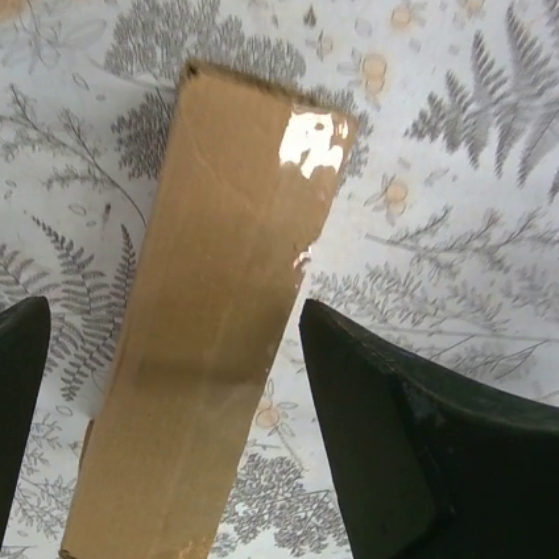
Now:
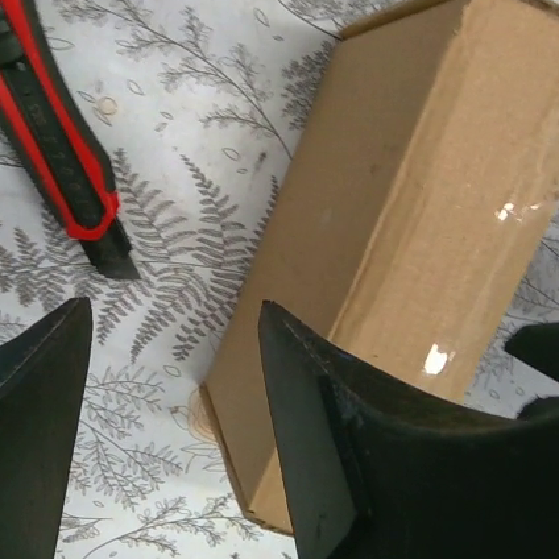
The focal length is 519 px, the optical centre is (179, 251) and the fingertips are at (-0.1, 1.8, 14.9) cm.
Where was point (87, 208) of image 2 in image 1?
out of view
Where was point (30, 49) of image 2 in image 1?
out of view
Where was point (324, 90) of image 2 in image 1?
[155, 138]
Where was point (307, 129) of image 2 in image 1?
[146, 177]
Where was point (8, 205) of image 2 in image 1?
out of view
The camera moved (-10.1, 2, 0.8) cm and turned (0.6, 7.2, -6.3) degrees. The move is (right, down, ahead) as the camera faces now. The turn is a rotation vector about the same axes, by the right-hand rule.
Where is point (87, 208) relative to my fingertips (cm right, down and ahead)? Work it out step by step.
Match in image 1: out of view, so can't triangulate
Estimated depth ≈ 22.1 cm
Right of the camera = (x − centre x) × depth / focal length = (87 − 179) × 22.1 / 519 = -3.9 cm
Down from the camera = (y − centre y) × depth / focal length = (208 − 251) × 22.1 / 519 = -1.8 cm
From the fingertips = (right, down, depth) − fingertips = (-3.9, -1.8, 22.1) − (-0.1, 1.8, 14.9) = (-3.8, -3.6, 7.2) cm
Would the fingertips close on that exact spot? no
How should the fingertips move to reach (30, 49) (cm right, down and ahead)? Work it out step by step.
Match in image 1: out of view, so can't triangulate
Estimated depth ≈ 19.9 cm
Right of the camera = (x − centre x) × depth / focal length = (30 − 179) × 19.9 / 519 = -5.7 cm
Down from the camera = (y − centre y) × depth / focal length = (49 − 251) × 19.9 / 519 = -7.7 cm
From the fingertips = (right, down, depth) − fingertips = (-5.7, -7.7, 19.9) − (-0.1, 1.8, 14.9) = (-5.6, -9.5, 5.0) cm
Would the fingertips close on that exact spot? no
